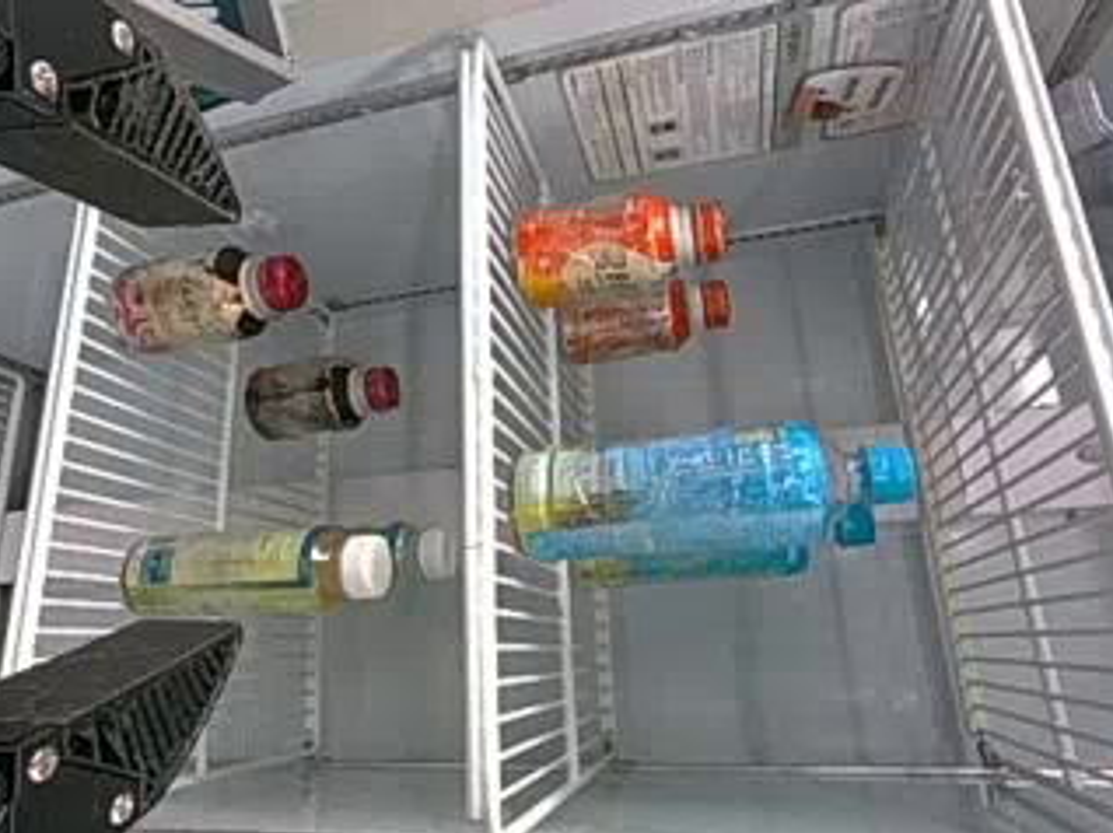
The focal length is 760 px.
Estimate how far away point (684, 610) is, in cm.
67.1
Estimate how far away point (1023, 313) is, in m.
0.442
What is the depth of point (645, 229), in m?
0.458
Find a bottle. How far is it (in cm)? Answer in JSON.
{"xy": [313, 393], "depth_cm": 63.5}
